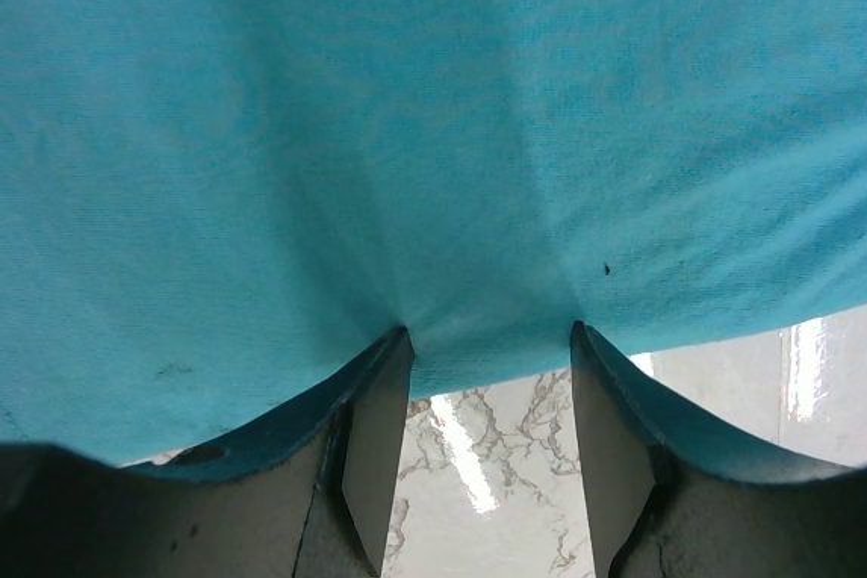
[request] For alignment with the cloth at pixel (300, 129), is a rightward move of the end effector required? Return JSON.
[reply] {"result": false}
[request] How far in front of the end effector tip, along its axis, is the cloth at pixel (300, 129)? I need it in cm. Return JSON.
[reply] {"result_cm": 1.5}
